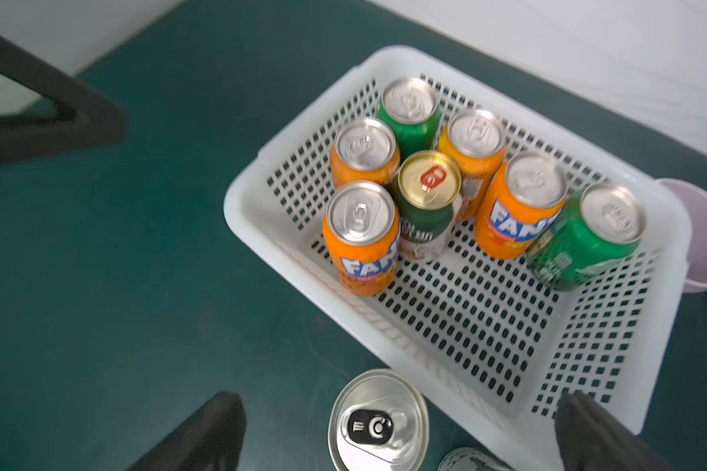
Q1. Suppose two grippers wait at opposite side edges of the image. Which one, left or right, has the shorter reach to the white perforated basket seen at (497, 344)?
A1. right

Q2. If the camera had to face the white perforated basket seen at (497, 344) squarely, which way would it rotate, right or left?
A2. right

